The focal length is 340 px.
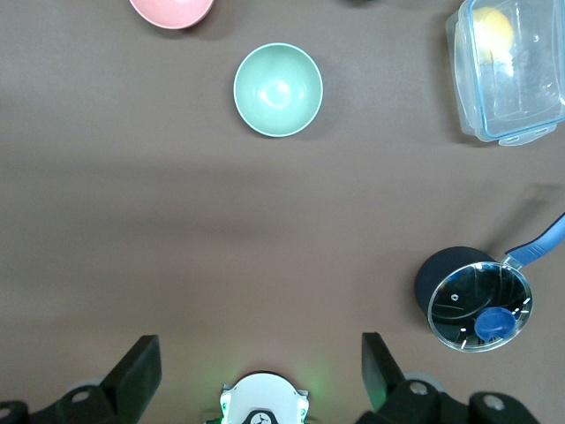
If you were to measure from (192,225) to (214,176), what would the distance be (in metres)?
0.101

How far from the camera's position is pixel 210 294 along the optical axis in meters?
0.658

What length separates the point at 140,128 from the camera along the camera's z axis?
0.584 metres

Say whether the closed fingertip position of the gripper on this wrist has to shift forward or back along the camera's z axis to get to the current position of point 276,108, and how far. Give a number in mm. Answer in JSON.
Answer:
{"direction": "forward", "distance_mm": 398}

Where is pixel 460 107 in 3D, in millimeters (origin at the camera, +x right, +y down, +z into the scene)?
(287, -173, 555)

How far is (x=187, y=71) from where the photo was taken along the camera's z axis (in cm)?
56.0

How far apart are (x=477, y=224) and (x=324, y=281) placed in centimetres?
29.4

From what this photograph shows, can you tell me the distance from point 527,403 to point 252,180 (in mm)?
723

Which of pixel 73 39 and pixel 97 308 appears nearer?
pixel 73 39

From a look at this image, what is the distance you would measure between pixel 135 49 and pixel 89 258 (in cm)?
38.8

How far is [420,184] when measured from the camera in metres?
0.595

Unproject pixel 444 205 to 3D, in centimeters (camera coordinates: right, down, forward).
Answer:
(28.4, -1.4, 60.4)

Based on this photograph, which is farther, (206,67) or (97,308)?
(97,308)

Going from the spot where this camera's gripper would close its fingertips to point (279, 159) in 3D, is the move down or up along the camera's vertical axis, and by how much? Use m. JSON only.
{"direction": "up", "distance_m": 0.153}

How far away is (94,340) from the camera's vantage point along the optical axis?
2.263ft

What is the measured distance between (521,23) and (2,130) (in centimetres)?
86.3

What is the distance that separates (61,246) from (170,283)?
0.218 meters

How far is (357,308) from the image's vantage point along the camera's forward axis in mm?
656

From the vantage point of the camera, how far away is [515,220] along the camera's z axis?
1.993ft

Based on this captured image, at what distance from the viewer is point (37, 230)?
63.6cm

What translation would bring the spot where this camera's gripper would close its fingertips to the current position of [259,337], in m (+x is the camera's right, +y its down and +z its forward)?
(-0.040, 0.188, 0.514)

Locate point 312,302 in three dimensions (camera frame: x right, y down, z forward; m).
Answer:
(0.052, 0.171, 0.657)

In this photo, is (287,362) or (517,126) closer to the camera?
(517,126)

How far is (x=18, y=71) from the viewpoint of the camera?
0.568 metres

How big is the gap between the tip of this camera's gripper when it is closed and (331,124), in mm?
469
